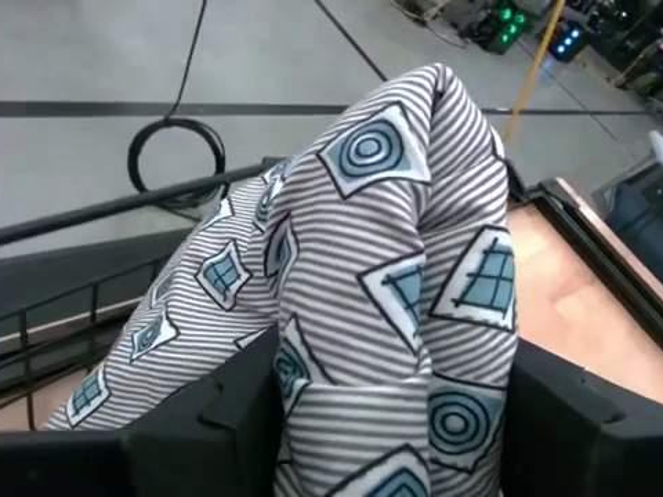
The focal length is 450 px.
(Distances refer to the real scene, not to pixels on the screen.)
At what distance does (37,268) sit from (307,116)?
191.9 cm

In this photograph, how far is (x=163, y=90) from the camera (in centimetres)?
168.5

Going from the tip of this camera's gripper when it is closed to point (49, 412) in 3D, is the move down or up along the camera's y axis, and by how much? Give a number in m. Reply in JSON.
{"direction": "down", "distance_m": 0.055}

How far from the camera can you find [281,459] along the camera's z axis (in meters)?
0.08

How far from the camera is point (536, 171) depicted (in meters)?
2.79

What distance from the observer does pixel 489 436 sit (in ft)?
0.25

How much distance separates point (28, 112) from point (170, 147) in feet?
1.34

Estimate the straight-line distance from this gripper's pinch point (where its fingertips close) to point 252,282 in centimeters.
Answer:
3.6

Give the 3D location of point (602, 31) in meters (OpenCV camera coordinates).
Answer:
(2.741, -2.197, 4.446)

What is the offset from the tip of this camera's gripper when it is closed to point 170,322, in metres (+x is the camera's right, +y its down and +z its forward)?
(-0.055, -0.001, 0.010)

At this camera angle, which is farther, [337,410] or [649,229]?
[649,229]

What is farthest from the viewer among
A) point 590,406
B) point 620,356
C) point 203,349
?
point 620,356

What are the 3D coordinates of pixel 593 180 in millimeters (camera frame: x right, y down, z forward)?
(1880, -491, 3163)

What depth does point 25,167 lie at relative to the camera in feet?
4.06

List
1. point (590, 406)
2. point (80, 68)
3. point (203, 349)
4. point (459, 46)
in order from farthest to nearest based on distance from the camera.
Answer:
point (459, 46) → point (80, 68) → point (203, 349) → point (590, 406)

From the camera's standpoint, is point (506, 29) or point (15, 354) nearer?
point (15, 354)

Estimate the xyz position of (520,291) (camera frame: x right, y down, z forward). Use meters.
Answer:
(0.197, 0.046, 0.463)

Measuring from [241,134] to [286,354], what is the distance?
177.9cm

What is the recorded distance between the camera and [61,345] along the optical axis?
8.54 inches

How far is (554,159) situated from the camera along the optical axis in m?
3.05

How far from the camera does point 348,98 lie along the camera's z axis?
7.663 feet

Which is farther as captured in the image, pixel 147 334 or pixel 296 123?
pixel 296 123

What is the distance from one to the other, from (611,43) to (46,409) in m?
5.61

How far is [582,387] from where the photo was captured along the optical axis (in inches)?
2.63

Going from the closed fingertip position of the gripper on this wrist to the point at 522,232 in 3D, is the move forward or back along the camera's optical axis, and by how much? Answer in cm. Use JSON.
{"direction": "forward", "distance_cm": 43.5}

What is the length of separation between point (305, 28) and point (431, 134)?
2.81m

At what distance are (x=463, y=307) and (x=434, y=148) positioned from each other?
0.03 meters
